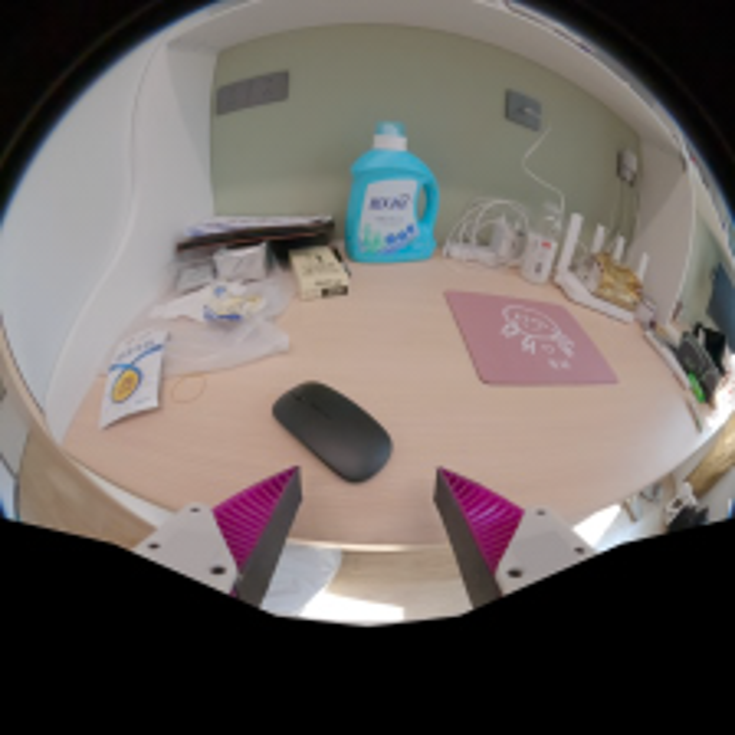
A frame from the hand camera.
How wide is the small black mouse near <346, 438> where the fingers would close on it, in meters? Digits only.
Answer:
0.055
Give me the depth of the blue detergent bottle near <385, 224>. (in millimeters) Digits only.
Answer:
464
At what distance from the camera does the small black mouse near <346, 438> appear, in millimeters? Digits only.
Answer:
219
